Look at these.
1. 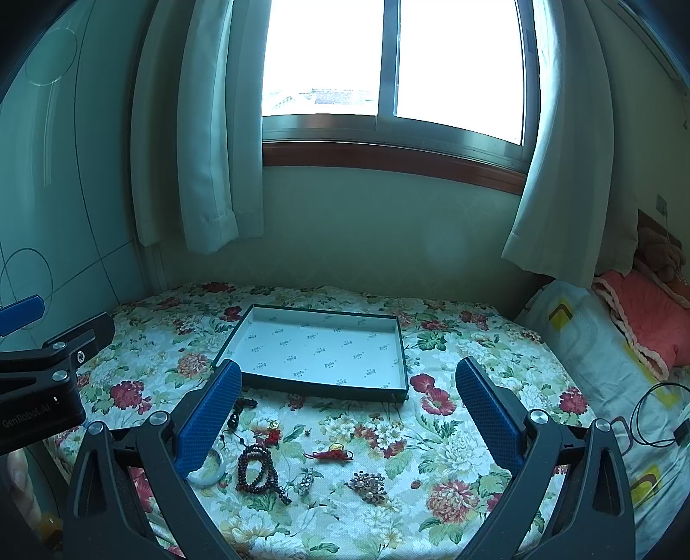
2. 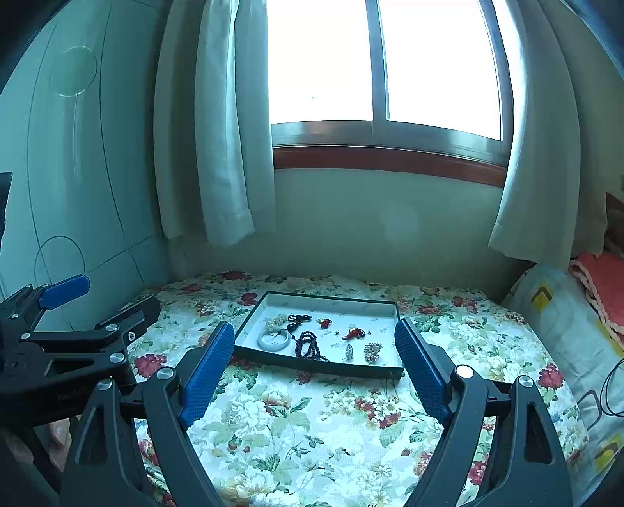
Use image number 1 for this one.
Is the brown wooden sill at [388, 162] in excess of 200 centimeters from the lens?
nope
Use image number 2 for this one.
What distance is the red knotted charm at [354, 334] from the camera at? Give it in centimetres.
49.8
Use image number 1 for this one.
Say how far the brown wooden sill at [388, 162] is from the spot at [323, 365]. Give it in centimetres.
54.5
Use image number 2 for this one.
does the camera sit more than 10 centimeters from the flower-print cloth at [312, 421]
yep
